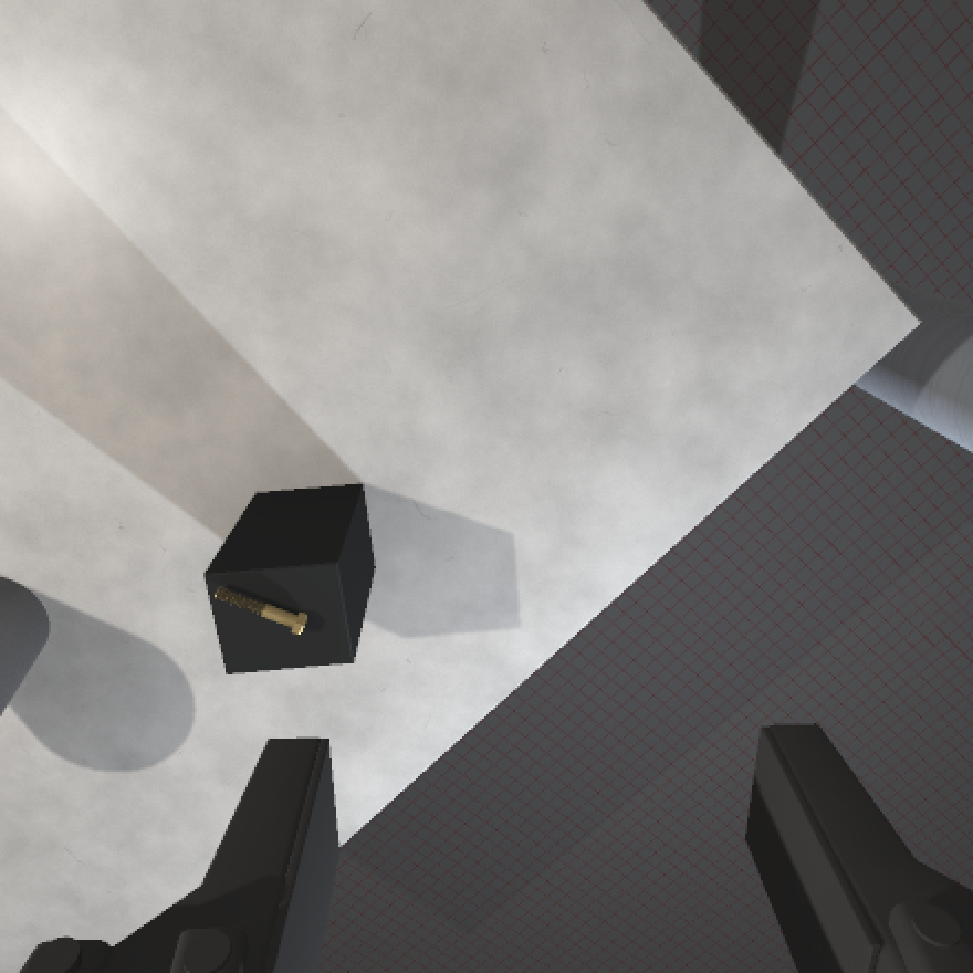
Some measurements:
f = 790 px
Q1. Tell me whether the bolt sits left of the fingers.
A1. yes

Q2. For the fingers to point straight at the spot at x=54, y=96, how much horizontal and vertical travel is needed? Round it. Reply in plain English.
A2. Centering the claw on the spot at x=54, y=96 means moving it 0.21 m to the left and 0.11 m up.

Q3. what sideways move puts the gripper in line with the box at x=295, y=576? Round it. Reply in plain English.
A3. The side offset from the fingertips to the box works out to 0.09 m to the left.

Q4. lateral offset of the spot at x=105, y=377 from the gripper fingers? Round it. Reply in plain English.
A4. I need to move sideways to line up with the spot at x=105, y=377, and the move is 0.20 m to the left.

